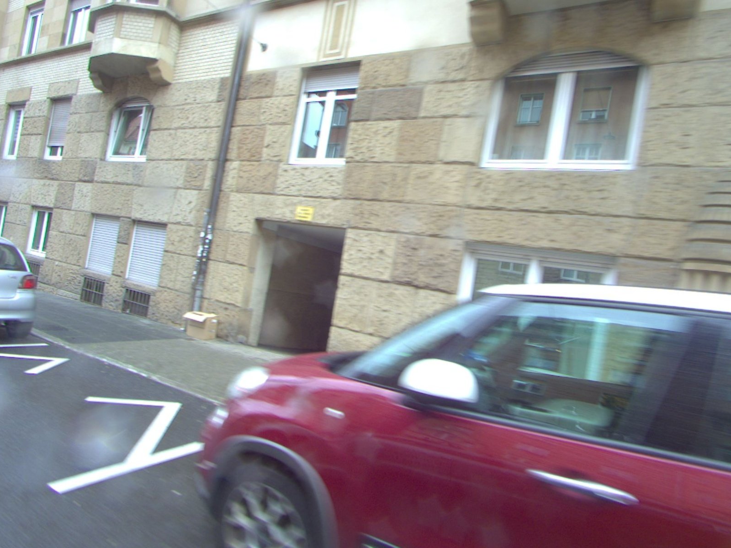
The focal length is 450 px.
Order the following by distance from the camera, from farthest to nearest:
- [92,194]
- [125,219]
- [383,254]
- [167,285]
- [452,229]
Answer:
[92,194]
[125,219]
[167,285]
[383,254]
[452,229]

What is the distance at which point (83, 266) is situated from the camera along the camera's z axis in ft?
39.3

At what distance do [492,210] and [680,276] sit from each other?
2.38 m

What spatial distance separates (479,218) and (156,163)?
7.90 m

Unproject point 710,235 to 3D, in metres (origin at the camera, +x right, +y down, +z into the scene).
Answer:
(3.78, -0.41, 4.89)

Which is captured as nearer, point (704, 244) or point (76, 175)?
point (704, 244)

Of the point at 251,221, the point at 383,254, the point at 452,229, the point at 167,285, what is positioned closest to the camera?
the point at 452,229

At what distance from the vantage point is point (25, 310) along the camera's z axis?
673 cm

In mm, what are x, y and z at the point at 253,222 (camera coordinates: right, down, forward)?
(-2165, -954, 8817)

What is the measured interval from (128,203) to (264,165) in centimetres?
437

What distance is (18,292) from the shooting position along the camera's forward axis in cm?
669

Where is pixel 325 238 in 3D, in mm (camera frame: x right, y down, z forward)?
(-881, -774, 10153)

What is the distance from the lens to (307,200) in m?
8.16

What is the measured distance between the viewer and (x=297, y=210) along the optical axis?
8.23 meters

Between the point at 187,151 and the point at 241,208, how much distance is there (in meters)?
2.31

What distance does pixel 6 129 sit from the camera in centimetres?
1545

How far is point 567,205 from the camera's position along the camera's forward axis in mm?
5854

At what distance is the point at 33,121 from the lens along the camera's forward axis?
559 inches

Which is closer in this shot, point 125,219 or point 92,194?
point 125,219

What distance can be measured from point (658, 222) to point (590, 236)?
74 centimetres

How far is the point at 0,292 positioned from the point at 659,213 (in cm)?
879

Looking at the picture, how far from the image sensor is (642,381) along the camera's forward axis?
231 cm

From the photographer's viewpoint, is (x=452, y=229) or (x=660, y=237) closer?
(x=660, y=237)
